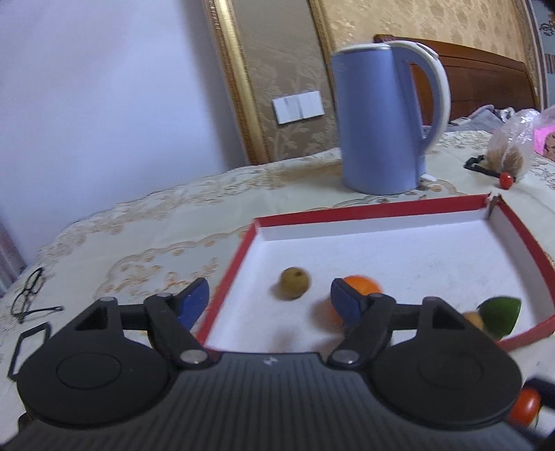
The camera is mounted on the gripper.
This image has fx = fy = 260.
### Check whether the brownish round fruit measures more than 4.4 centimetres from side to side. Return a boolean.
False

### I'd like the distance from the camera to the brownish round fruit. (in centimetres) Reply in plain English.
The camera is 23.1 centimetres from the brownish round fruit.

